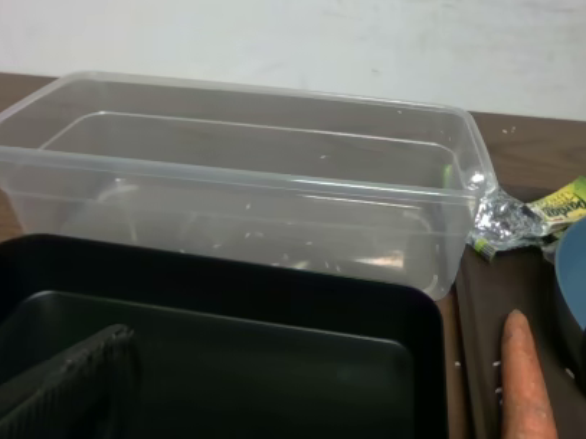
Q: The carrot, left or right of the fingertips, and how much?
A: Right: 8.5 centimeters
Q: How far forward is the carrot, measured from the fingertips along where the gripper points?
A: Roughly 9.5 centimeters
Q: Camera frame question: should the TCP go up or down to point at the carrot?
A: Down
